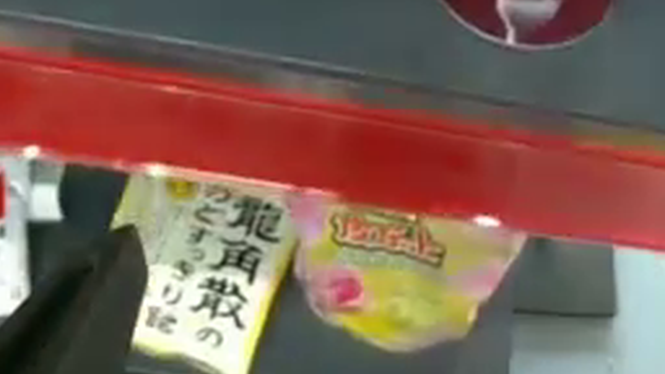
Going straight from pixel (398, 235) to the shelf at (224, 92) covers 300 mm.
From pixel (55, 14) to pixel (300, 125) it is 83 mm.
The depth of the shelf at (224, 92) is 274 mm.
The distance between the lens and pixel (653, 188) is 272 mm.
Pixel (55, 14) has a depth from the camera of 280 mm.
For pixel (255, 331) versus pixel (300, 125), the deeper object is pixel (255, 331).
